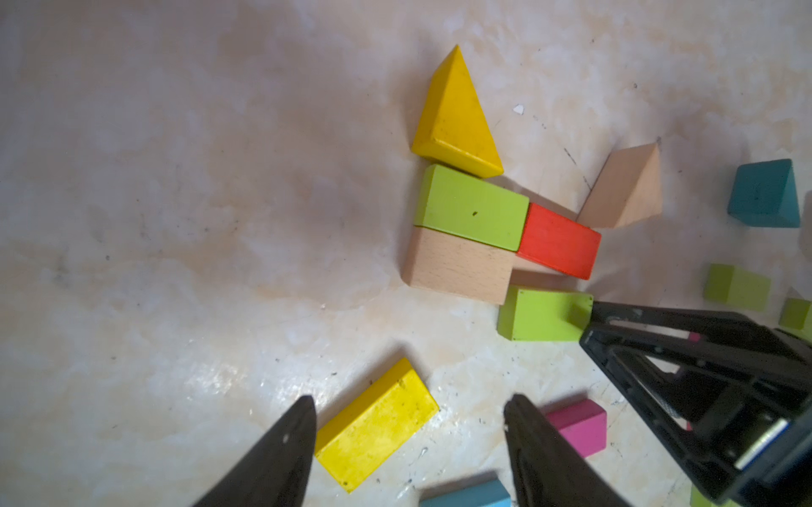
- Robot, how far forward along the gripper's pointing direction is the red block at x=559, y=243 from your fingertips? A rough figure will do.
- Around 9 cm
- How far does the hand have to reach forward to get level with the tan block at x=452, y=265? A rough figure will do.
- Around 7 cm
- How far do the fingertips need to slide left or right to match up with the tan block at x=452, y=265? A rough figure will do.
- 2 cm right
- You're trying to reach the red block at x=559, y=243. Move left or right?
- Right
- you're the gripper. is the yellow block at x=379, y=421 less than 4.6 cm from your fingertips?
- No
